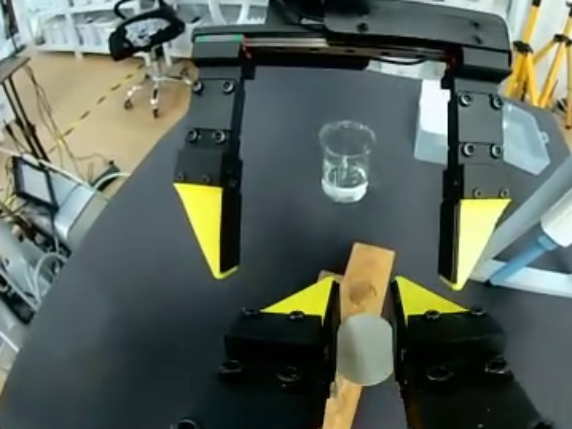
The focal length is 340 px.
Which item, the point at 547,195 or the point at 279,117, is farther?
the point at 279,117

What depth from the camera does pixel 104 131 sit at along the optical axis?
186.6 cm

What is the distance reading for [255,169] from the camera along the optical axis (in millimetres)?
469

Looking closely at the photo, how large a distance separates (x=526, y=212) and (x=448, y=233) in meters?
0.193

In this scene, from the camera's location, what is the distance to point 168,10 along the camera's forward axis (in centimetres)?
152.6

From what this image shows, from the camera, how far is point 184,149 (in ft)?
0.414

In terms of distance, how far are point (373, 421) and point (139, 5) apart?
2655 mm

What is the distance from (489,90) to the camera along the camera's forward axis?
10.8 centimetres

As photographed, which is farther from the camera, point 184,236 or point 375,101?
point 375,101

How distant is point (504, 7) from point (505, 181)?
2137mm

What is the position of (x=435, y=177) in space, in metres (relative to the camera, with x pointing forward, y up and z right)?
(0.430, 0.048, 0.206)

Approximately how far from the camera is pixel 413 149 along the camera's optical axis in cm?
46.9

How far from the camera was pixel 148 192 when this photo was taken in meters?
0.457

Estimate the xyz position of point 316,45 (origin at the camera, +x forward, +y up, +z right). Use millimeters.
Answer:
(122, 67, 10)

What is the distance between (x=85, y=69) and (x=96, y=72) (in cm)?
24.3

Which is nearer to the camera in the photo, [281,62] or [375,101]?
[281,62]

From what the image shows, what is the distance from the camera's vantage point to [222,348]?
0.319 metres
